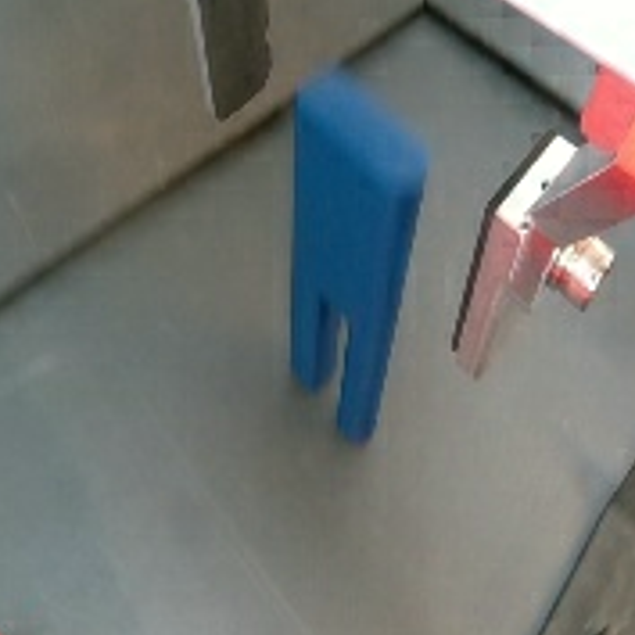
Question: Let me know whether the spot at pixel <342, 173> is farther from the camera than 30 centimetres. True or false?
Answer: False.

